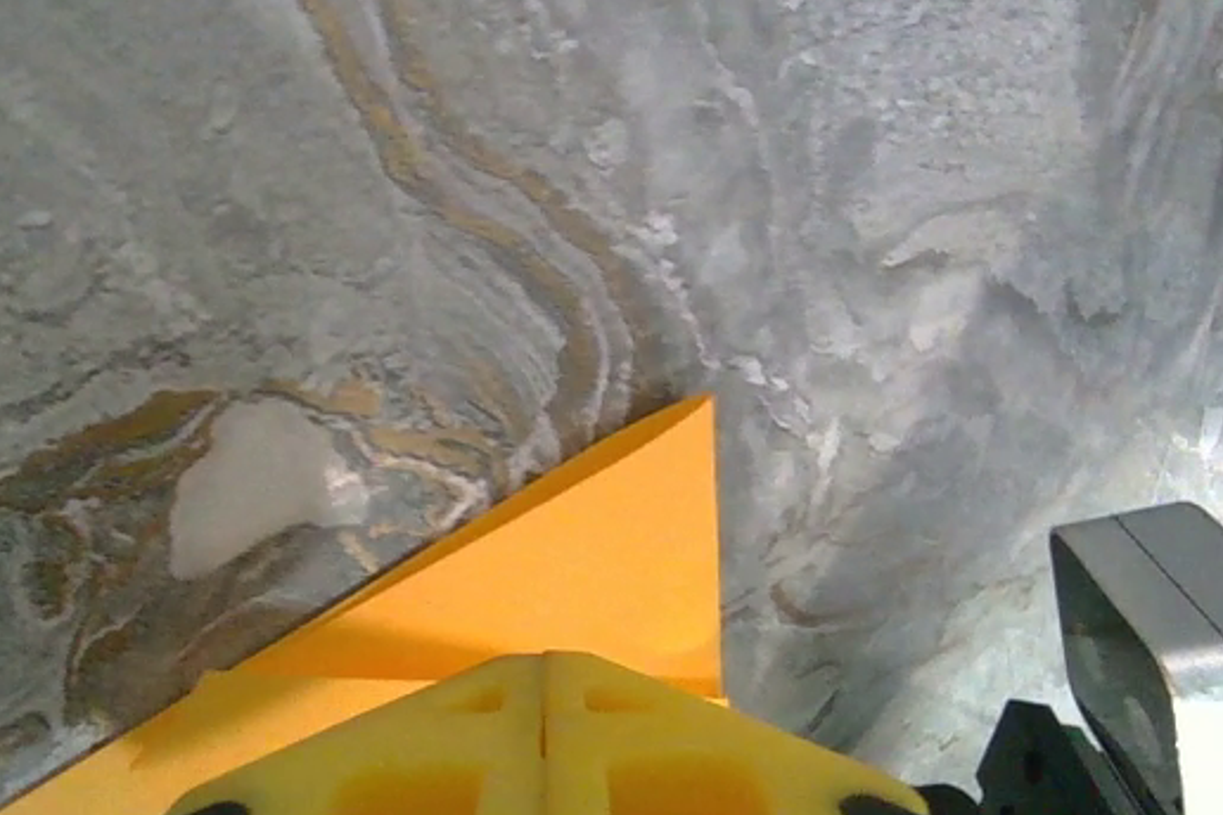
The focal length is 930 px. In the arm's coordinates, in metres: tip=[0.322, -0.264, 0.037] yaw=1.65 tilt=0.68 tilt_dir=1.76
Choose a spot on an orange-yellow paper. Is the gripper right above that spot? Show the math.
Orange-yellow paper: pixel (598, 560)
Where the gripper would land: (421, 601)
Offset right in the picture ≈ 0.028 m
Offset up in the picture ≈ -0.006 m (measured in the arm's xy plane; from this camera angle, the point appears above the landing spot)
Picture right, in the arm's axes = (cos(yaw), sin(yaw)) = (cos(1.65), sin(1.65)) = (-0.079, 0.997)
Picture up, in the arm's axes = (-sin(yaw), cos(yaw)) = (-0.997, -0.079)
Move = offset right × picture right + offset up × picture up = 0.028 × (-0.079, 0.997) + (-0.006) × (-0.997, -0.079) = (0.004, 0.028) m
Target = tip + move = (0.322, -0.264) + (0.004, 0.028) = (0.326, -0.236) m
Length of the move = √(0.004² + 0.028²) = 0.028 m
Lined up (within 0.02 m)? 0.028 ≥ 0.02, so no
